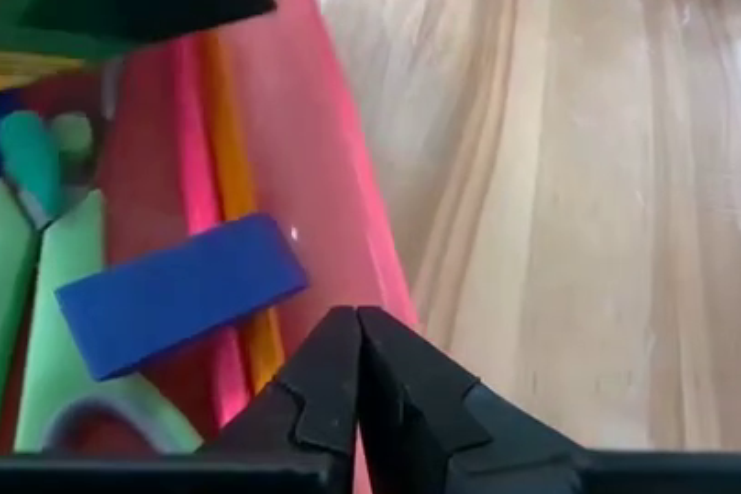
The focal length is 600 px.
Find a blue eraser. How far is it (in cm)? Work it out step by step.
Position in the image: (149, 303)
Endpoints: (74, 338), (291, 251)
Size in the image = √((291 − 74)² + (338 − 251)²) = 234 px
Physical size ≈ 4.8 cm
Depth = focal length × physical size / size in the image = 600 × 4.8 / 234 = 12.3 cm
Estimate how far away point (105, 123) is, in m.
0.16
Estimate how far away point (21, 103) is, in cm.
15.1
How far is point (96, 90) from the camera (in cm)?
15.9
